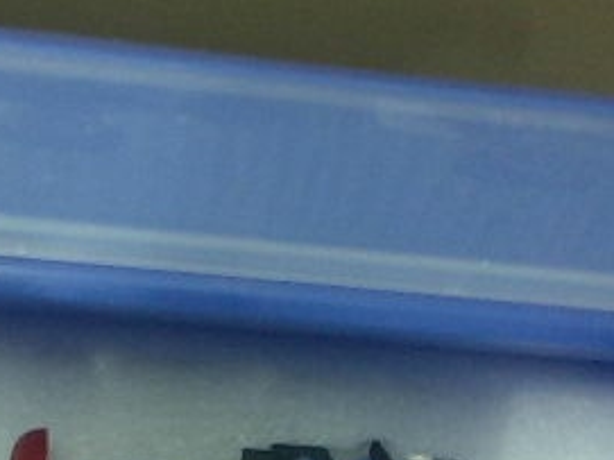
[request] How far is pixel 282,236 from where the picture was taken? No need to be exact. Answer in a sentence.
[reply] It's 14 centimetres away.
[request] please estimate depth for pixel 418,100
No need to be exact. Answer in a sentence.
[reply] The depth is 16 centimetres.
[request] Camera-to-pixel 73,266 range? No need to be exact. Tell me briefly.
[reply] 13 centimetres from the camera.
